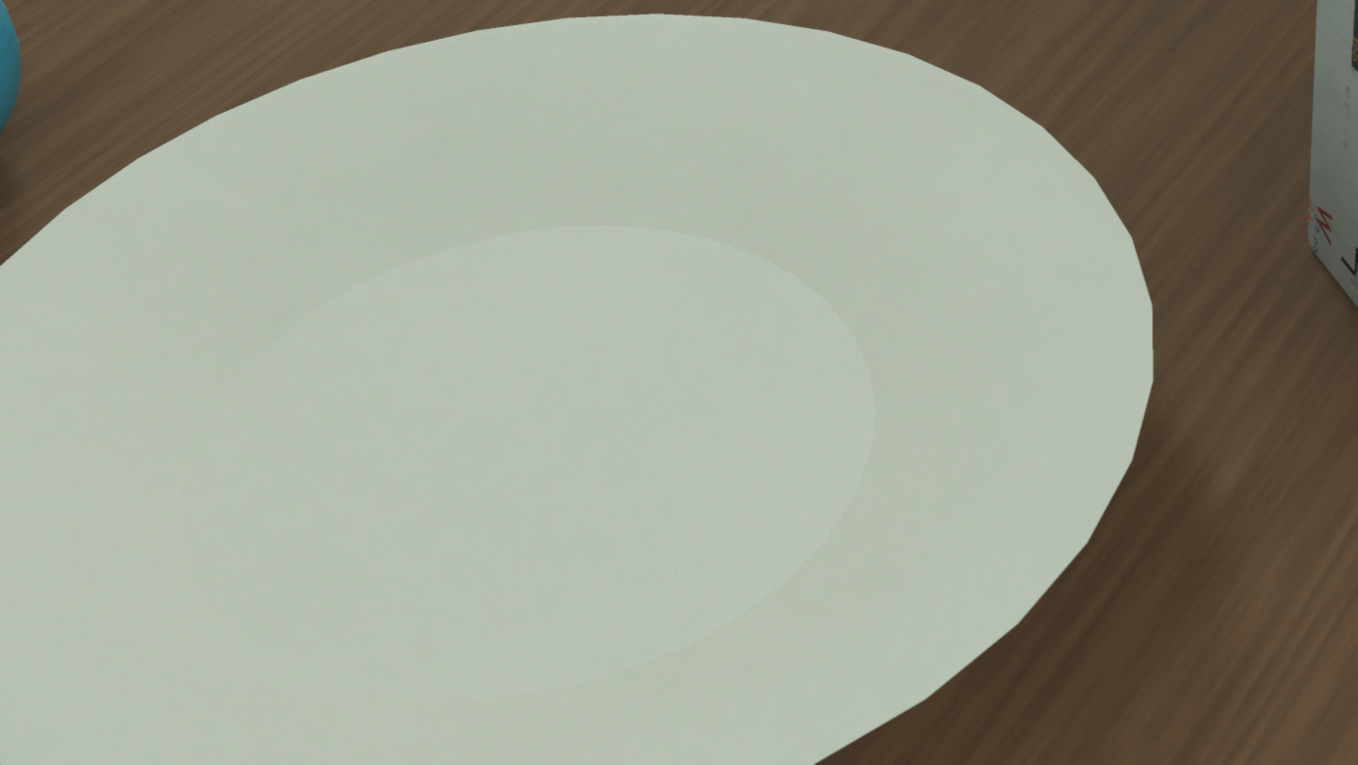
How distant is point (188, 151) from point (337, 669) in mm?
114

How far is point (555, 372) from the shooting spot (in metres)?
0.35

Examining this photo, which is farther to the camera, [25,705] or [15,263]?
[15,263]

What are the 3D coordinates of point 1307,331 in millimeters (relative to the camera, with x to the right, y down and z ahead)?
(93, -8, 337)

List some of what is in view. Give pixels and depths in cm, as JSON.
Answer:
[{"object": "plate", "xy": [555, 408], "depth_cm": 34.2}]

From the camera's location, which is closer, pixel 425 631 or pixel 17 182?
pixel 425 631

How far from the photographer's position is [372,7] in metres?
0.45

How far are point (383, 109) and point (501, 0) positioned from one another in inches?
2.52

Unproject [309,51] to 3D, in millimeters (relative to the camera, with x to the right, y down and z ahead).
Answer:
(-71, -64, 441)

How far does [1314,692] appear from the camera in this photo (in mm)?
285

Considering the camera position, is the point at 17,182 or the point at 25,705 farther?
the point at 17,182

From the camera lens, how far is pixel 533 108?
1.275 ft

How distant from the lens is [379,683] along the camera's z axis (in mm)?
303

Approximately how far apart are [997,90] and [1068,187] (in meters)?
0.06

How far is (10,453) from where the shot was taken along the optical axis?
336 mm

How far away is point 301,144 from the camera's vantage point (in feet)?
1.27

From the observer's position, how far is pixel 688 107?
0.38 m

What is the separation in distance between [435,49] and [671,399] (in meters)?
0.09
